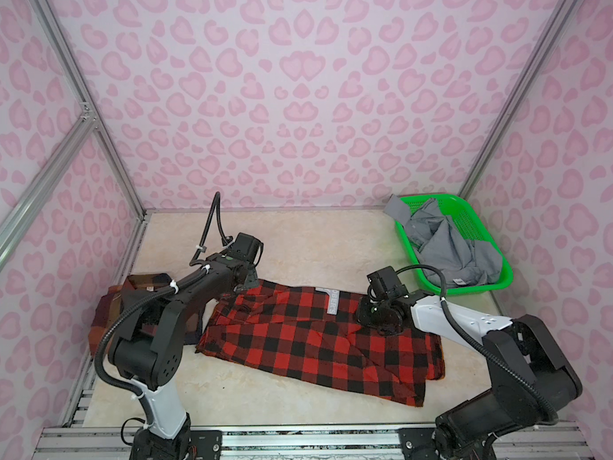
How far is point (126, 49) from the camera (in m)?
0.846
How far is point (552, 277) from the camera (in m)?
0.849
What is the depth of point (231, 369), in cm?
86.1
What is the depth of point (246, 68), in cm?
89.3
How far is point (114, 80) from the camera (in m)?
0.902
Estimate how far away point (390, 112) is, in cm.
98.3
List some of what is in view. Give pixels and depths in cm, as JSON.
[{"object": "green plastic basket", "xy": [452, 206], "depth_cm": 113.4}, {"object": "grey shirt", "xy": [448, 259], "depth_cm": 103.8}]
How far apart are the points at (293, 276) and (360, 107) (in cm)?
54.3
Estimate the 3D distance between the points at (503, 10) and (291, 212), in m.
0.790
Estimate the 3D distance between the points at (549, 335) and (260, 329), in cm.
63.3
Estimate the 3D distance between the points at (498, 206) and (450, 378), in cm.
56.8
